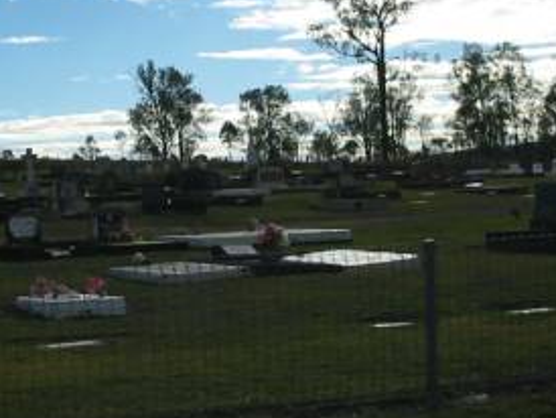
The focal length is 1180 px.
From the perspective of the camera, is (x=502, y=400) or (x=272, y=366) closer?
(x=502, y=400)

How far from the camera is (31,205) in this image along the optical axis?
124ft

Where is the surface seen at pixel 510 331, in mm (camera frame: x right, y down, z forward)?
(2318, 1225, 11845)

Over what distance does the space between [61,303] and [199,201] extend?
2571 centimetres

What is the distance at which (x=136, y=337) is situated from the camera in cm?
1211

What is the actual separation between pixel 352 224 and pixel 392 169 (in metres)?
32.6

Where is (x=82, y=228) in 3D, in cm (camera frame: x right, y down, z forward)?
(-558, 55, 3339)

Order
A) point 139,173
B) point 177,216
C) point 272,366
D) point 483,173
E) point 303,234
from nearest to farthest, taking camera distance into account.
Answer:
1. point 272,366
2. point 303,234
3. point 177,216
4. point 139,173
5. point 483,173

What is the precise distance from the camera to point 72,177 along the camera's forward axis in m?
40.2

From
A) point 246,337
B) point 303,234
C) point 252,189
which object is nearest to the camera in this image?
point 246,337

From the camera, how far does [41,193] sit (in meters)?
42.4

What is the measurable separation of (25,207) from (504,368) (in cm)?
2853

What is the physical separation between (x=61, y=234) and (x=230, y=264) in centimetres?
1149

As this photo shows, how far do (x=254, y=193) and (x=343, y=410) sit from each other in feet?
120

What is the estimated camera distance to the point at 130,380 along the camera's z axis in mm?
9498

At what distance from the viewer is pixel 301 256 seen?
21246 mm

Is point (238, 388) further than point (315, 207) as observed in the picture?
No

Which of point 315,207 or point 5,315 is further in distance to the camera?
point 315,207

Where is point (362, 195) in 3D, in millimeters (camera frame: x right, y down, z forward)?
(3325, -524, 46633)

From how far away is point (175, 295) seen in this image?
54.4 ft

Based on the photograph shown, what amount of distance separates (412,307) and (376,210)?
94.5ft

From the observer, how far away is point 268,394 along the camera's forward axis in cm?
883

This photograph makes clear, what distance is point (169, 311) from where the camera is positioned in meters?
14.5
